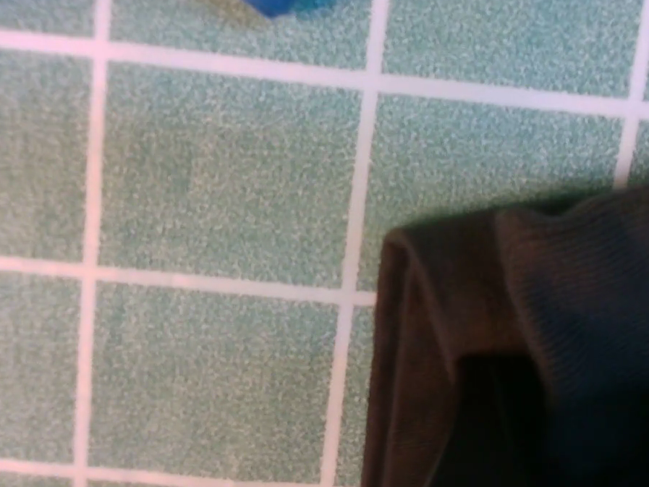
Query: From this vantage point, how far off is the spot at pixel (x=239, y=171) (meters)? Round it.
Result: 0.12 m
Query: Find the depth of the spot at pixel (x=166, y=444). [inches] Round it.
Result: 5 in
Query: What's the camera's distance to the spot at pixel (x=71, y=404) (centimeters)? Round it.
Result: 13 cm
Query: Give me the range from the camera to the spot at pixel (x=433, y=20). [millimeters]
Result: 114 mm
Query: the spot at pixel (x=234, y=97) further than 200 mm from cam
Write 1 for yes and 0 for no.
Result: 0
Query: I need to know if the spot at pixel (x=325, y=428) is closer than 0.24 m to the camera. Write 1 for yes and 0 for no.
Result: 1
